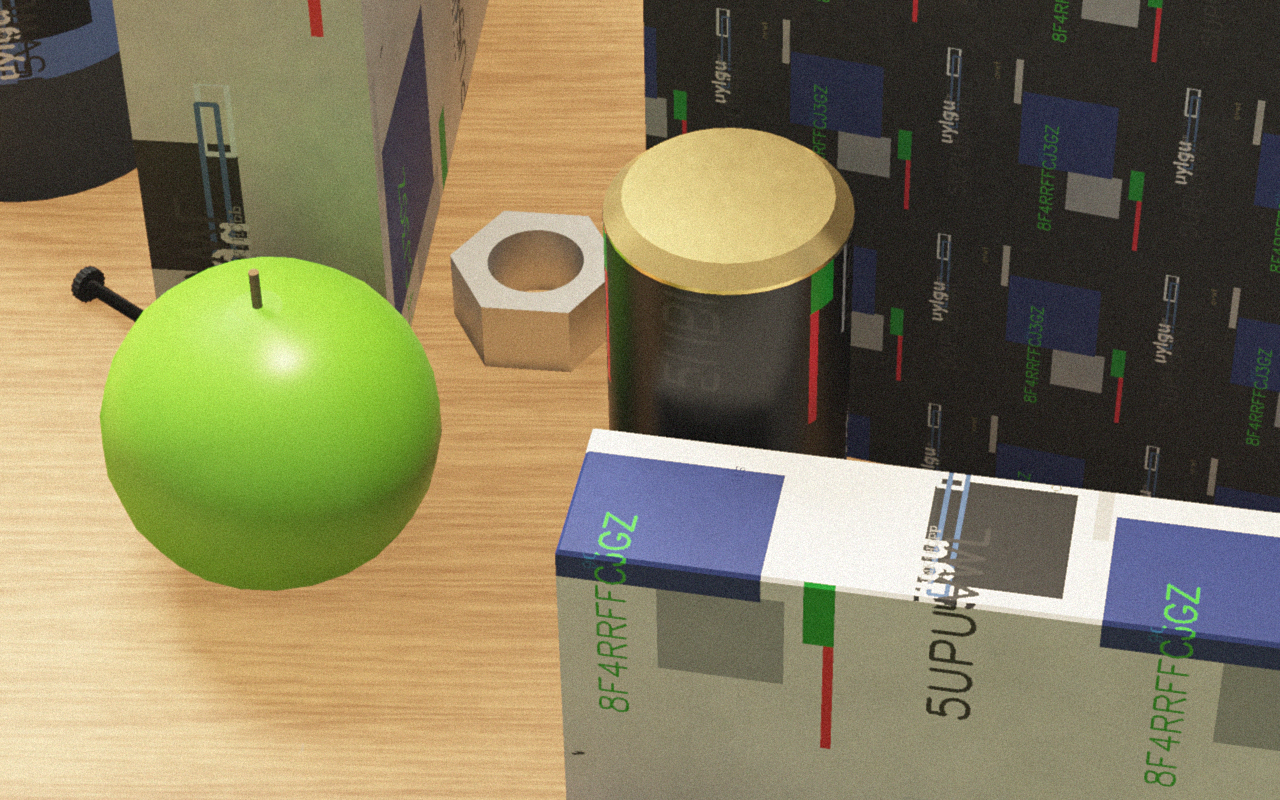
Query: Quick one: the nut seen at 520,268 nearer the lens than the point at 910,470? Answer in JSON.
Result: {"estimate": false}
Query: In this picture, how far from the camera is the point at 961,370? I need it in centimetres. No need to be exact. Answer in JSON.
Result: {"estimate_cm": 83}
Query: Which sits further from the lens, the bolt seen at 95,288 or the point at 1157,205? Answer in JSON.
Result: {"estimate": "bolt seen at 95,288"}
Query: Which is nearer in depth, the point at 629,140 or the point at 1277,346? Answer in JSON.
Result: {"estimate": "point at 1277,346"}
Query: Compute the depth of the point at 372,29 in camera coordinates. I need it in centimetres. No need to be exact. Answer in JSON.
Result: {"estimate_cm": 82}
